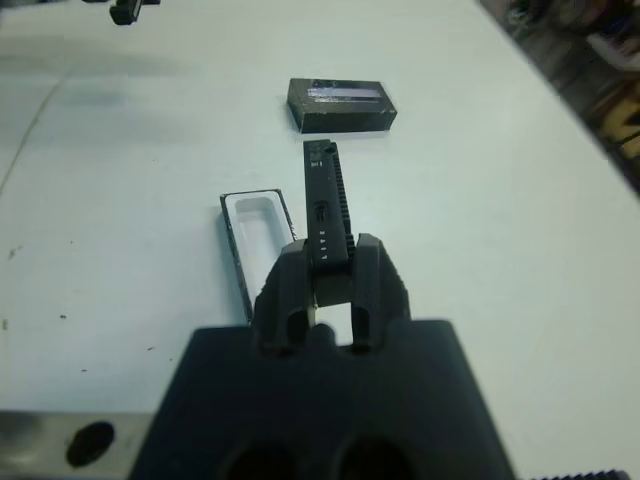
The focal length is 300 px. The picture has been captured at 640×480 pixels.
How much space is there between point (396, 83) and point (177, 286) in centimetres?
38.3

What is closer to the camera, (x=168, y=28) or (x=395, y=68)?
(x=168, y=28)

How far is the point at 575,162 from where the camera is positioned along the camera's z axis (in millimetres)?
436

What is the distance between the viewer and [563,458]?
23.0 cm

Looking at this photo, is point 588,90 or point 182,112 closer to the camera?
point 182,112

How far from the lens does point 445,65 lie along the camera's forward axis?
46.7 cm

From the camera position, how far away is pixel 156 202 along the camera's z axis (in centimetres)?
23.9

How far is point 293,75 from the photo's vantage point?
0.360 metres

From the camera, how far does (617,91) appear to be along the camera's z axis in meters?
1.998

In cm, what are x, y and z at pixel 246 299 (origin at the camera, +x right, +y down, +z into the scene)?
(-5.8, 3.0, 20.6)

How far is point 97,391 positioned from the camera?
17.4cm

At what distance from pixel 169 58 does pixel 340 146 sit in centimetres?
20.9

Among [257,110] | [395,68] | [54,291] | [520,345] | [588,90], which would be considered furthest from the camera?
[588,90]

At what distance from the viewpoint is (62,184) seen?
0.739ft

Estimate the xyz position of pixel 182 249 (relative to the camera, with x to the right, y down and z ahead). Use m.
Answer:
(-0.112, -0.006, 0.226)

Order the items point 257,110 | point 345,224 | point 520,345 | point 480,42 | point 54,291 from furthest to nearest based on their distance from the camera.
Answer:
point 480,42 → point 257,110 → point 520,345 → point 54,291 → point 345,224

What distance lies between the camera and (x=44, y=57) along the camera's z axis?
27.7cm

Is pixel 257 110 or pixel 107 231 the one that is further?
pixel 257 110

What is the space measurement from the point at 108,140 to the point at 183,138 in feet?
0.196

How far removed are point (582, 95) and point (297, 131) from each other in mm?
2995

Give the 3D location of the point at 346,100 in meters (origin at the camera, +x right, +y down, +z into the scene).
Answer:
(0.018, -0.169, 0.321)

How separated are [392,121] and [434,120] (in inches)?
3.29

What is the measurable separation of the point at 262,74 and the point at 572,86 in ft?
10.075
